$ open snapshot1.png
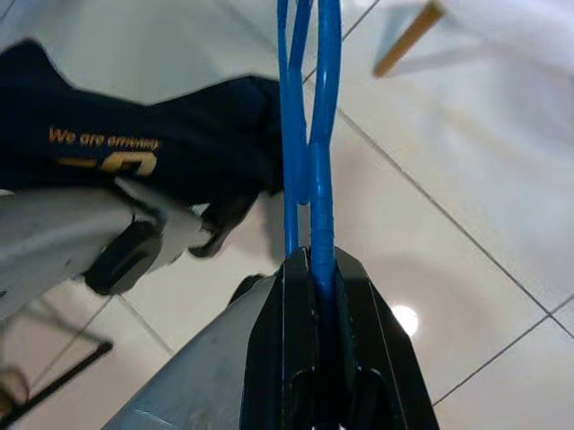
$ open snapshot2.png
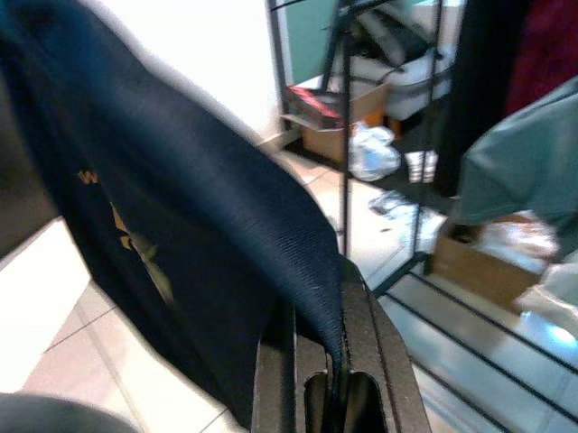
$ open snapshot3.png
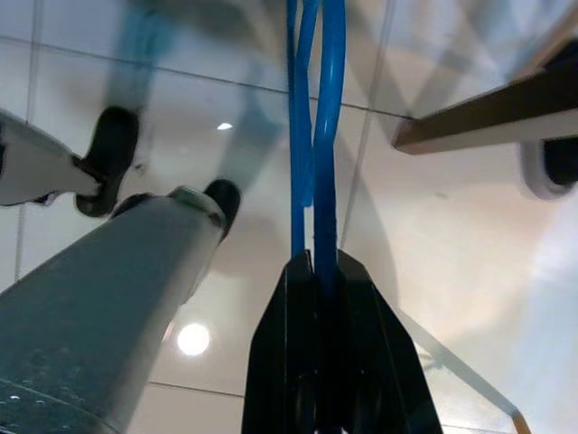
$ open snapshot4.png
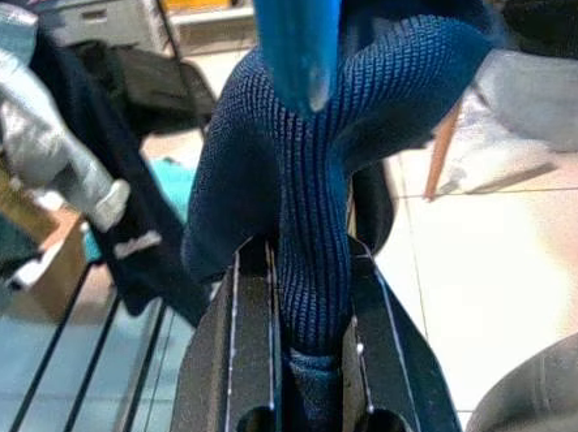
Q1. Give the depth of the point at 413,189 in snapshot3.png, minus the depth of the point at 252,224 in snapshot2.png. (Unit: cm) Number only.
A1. 54.7

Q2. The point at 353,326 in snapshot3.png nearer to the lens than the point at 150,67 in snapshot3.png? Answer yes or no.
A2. Yes

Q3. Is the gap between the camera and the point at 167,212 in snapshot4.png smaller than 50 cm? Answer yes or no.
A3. No

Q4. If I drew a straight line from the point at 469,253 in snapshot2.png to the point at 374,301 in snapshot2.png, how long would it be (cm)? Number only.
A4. 104.8

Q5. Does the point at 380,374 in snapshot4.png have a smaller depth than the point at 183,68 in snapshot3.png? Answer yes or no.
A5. Yes

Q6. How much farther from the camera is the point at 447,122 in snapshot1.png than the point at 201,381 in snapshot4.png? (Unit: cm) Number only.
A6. 55.2

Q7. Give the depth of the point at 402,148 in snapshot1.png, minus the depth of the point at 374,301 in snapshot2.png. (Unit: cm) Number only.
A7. 55.8

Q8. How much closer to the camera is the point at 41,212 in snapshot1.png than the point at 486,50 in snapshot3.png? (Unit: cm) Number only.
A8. 33.3

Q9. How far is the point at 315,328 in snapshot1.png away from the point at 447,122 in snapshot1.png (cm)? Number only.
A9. 64.1

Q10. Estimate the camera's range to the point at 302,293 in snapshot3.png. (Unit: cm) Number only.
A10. 8.0

